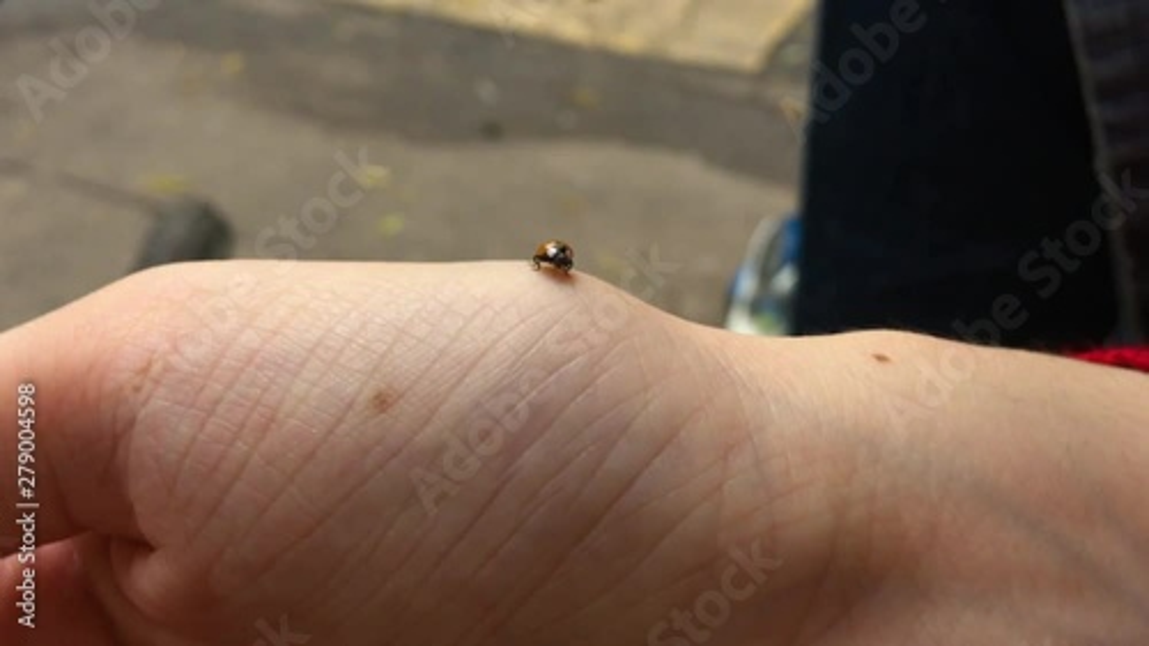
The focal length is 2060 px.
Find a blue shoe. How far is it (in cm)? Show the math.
Position in the image: (766, 279)
Edges: (752, 332), (789, 214)
Size in pixels = √((789 - 752)² + (332 - 214)²) = 124 px
Real size ≈ 10.0 cm
Depth = focal length × real size / size in pixels = 2060 × 10.0 / 124 = 166.1 cm
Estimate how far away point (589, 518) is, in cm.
105.9
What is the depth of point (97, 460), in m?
1.070
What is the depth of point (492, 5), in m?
2.039
